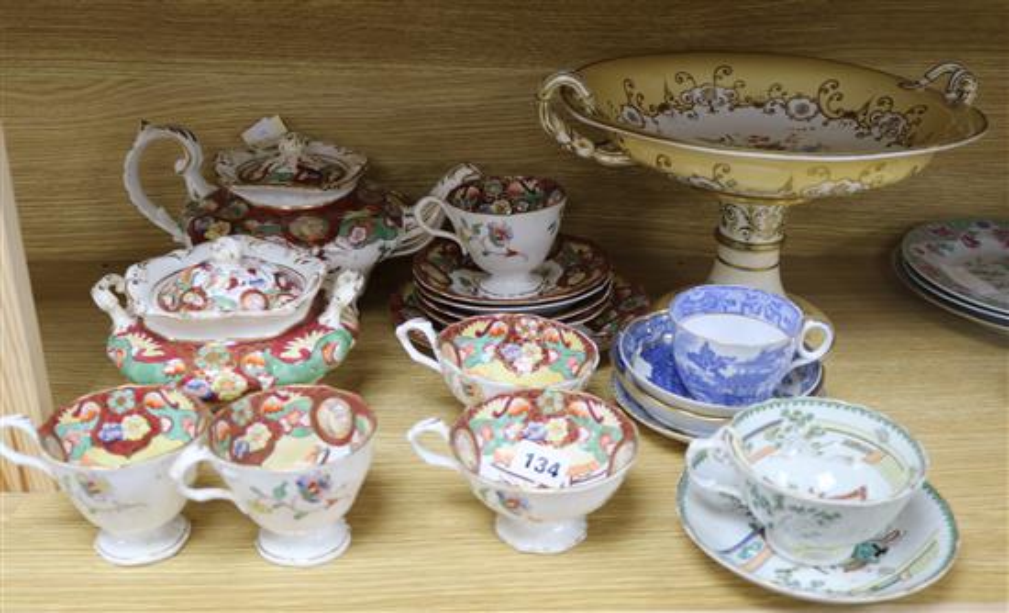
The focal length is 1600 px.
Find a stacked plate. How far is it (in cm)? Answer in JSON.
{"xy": [554, 298], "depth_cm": 98.1}
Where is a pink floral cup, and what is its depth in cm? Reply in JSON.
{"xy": [288, 467], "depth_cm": 85.4}
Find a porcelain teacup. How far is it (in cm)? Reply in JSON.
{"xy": [811, 474], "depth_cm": 85.0}
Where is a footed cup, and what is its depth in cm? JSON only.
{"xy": [538, 461], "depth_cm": 86.6}
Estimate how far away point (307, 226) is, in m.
0.98
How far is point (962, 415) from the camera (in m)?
0.94
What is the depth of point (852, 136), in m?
1.01
